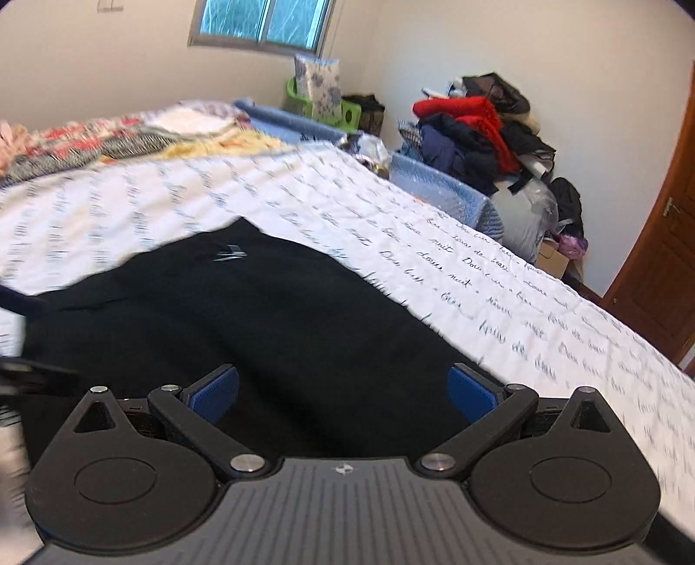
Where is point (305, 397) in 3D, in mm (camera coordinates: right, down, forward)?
(-26, 69, 212)

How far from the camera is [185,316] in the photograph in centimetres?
25.6

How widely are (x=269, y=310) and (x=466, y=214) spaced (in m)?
0.743

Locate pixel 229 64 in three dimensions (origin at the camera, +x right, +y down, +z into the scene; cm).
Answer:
(-77.4, -156.8, 170.8)

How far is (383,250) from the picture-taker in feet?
1.417

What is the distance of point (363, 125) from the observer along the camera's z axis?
2.323 metres

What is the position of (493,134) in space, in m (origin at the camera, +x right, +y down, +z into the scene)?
(0.812, -0.862, 1.466)

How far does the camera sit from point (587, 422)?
2.73 inches

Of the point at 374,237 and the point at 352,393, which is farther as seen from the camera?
the point at 374,237

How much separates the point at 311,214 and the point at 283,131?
28.38 inches

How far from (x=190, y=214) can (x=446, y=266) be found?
0.364 m

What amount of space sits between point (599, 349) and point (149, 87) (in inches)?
92.34

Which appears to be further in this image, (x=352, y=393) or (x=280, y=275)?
(x=280, y=275)

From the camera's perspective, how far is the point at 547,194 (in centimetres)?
157.3

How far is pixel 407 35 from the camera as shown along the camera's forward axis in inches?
83.01

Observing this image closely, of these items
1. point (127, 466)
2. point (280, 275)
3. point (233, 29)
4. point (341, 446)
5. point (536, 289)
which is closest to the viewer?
point (127, 466)

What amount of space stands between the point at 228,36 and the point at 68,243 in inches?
84.84

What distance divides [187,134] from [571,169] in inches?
89.56

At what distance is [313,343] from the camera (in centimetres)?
24.8

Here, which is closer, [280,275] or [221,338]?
[221,338]

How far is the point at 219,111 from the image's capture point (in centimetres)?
100.5

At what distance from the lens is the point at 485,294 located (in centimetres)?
40.5

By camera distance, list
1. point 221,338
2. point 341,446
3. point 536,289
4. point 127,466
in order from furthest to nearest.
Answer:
point 536,289 → point 221,338 → point 341,446 → point 127,466
